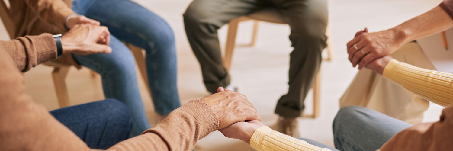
**The blue jeans at 97,122 is it farther from camera than the pant cuff at 288,112?**
nope

**Is the brown suede boot at 287,126 further away from the camera than the spot at pixel 98,129?**
yep

**Which of the wooden chair at 274,19 and the spot at pixel 226,105 is the camera farther from?**
the wooden chair at 274,19

**The spot at pixel 291,15 closer than 0.7 m to the lens?**
nope

**the spot at pixel 16,114 further than 0.6 m from cam**
yep

**What's the spatial distance between the blue jeans at 97,122 and the brown suede boot at 287,126? Use m. No need to be exact.**
approximately 0.9 m

